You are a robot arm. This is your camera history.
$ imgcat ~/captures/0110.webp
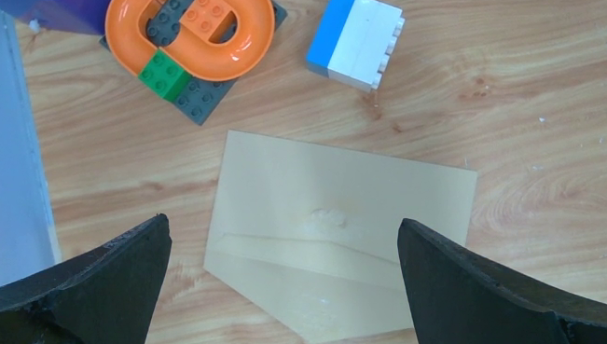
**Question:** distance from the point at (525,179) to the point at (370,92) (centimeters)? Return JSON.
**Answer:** {"estimate_cm": 14.7}

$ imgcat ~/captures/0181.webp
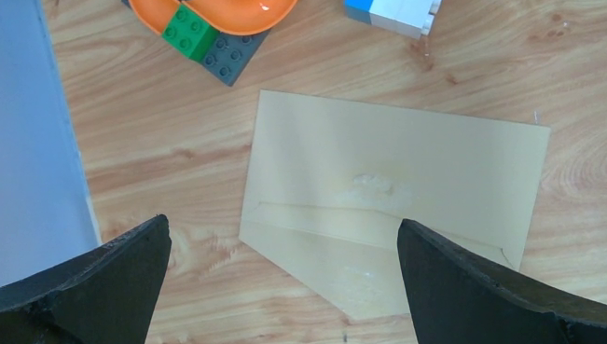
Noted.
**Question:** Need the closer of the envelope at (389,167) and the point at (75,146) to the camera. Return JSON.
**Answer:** {"estimate": "envelope at (389,167)"}

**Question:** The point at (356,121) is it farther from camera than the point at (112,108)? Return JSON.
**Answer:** {"estimate": false}

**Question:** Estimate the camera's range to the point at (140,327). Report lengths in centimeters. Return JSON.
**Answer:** {"estimate_cm": 11.7}

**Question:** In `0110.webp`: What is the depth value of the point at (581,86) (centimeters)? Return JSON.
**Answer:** {"estimate_cm": 33.6}

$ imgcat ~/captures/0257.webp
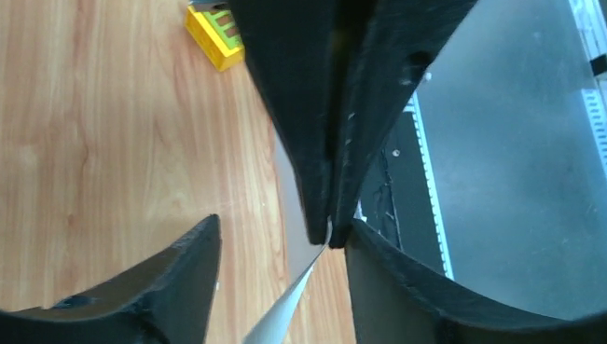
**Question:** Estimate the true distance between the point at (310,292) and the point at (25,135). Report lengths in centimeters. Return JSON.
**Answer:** {"estimate_cm": 30.0}

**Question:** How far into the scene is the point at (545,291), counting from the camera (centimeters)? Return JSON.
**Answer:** {"estimate_cm": 52.5}

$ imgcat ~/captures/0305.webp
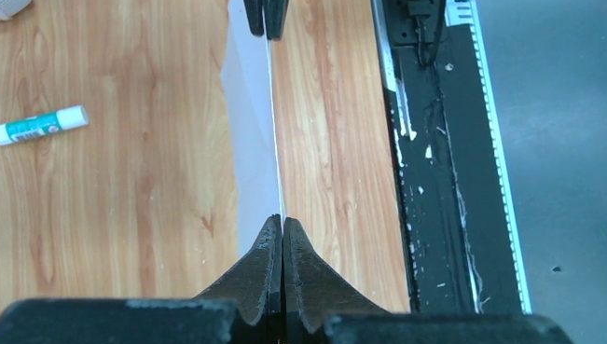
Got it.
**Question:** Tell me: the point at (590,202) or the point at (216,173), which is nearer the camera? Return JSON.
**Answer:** {"estimate": "point at (216,173)"}

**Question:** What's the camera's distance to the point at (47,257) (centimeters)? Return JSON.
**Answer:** {"estimate_cm": 37.3}

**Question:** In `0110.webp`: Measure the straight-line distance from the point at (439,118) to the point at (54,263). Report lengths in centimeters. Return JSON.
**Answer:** {"estimate_cm": 39.2}

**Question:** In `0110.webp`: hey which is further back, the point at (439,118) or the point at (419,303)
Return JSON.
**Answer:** {"estimate": "point at (439,118)"}

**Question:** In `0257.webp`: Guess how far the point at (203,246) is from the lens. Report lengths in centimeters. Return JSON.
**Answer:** {"estimate_cm": 11.7}

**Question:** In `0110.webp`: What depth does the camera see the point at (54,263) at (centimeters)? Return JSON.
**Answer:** {"estimate_cm": 38.9}

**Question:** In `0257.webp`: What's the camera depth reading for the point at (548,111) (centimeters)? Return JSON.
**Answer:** {"estimate_cm": 62.1}

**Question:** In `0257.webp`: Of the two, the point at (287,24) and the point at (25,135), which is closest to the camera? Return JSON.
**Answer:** {"estimate": "point at (287,24)"}

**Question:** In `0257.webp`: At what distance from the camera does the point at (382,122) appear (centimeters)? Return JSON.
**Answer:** {"estimate_cm": 10.7}

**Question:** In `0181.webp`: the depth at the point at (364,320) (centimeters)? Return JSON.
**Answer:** {"estimate_cm": 33.0}

